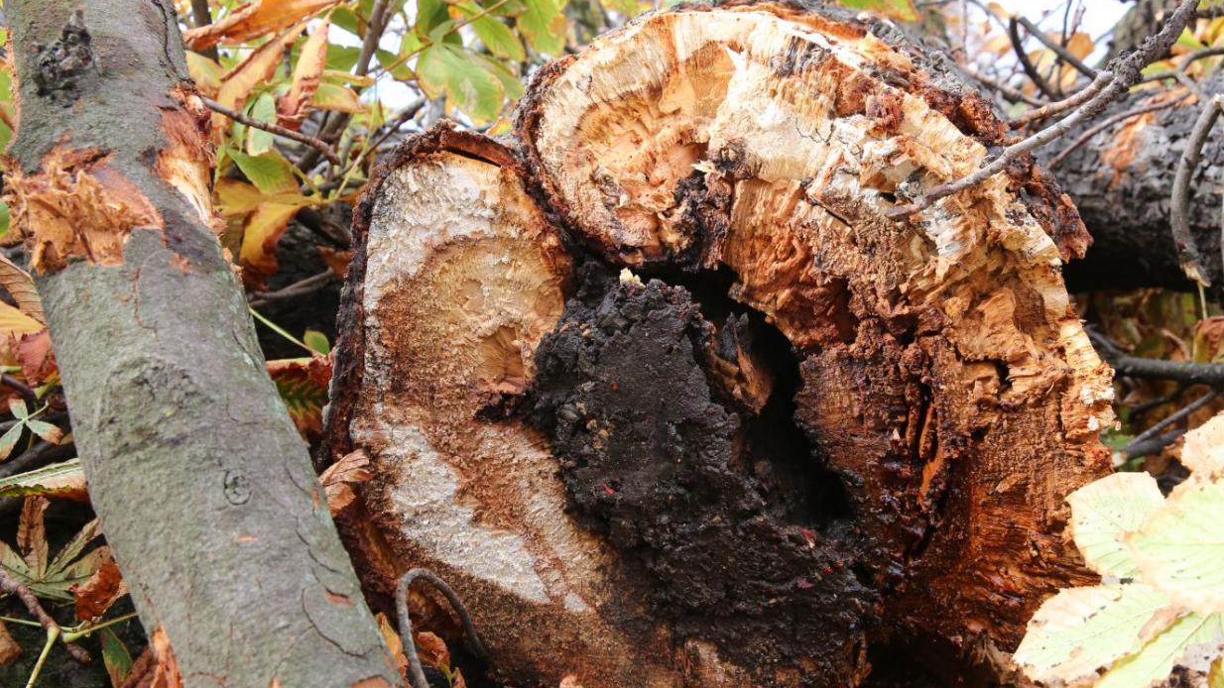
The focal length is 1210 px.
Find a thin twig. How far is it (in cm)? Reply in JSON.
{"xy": [420, 668], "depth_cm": 68.2}
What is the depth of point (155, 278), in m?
0.61
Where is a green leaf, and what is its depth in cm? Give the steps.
Location: (1090, 630)
Opposite edges: (1015, 659), (1166, 600)
Size in pixels = sqrt((1166 - 1015)^2 + (659 - 600)^2) = 162 px
Real size ≈ 7.4 cm
Depth = focal length * real size / size in pixels = 1210 * 7.4 / 162 = 55.3 cm
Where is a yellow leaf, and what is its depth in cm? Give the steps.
Location: (256, 19)
Opposite edges: (183, 43), (333, 0)
Size in pixels = sqrt((333 - 183)^2 + (43 - 0)^2) = 156 px
Real size ≈ 12.0 cm
Depth = focal length * real size / size in pixels = 1210 * 12.0 / 156 = 93.1 cm
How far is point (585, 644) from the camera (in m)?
0.80
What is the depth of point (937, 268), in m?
0.72
